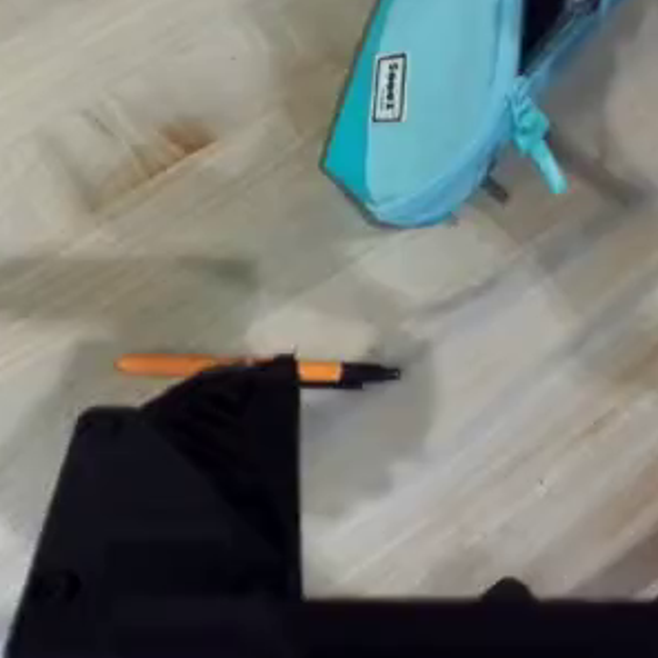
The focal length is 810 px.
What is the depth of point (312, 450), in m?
0.428
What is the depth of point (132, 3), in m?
0.406
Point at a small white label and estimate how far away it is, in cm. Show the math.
Pixel: (390, 67)
Endpoints: (389, 54), (389, 121)
Size in the image = 121 - 54 = 67 px
Actual size ≈ 3.3 cm
Distance = focal length × actual size / size in the image = 810 × 3.3 / 67 = 39.9 cm
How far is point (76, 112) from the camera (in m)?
0.398
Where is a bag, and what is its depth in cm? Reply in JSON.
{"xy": [439, 94], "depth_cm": 37.4}
